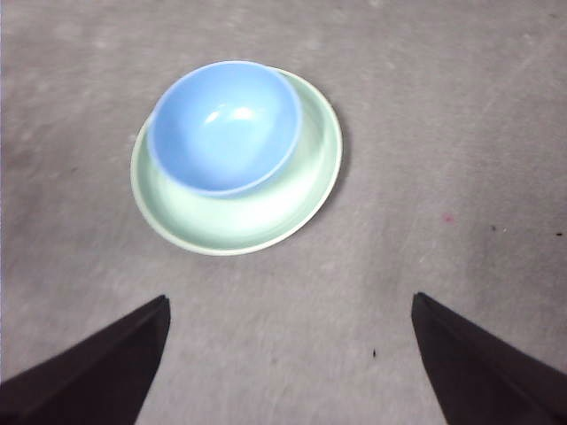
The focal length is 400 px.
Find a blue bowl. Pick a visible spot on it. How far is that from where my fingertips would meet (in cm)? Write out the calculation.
Where the fingertips would meet: at (293, 307), depth ≈ 12.3 cm
Blue bowl: at (225, 126), depth ≈ 41.7 cm
Ahead = object depth - fingertip depth = 41.7 - 12.3 = 29.4 cm
Right of the fingertips ≈ -6.9 cm
Down from the fingertips ≈ -11.9 cm
Straight-line distance = √(ahead² + right² + down²) = √(29.4² + (-6.9)² + (-11.9)²) = 32.5 cm
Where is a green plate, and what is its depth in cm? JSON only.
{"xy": [251, 221], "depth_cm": 37.3}
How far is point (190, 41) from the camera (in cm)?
46.7
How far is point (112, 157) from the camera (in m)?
0.420
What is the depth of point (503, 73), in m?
0.404
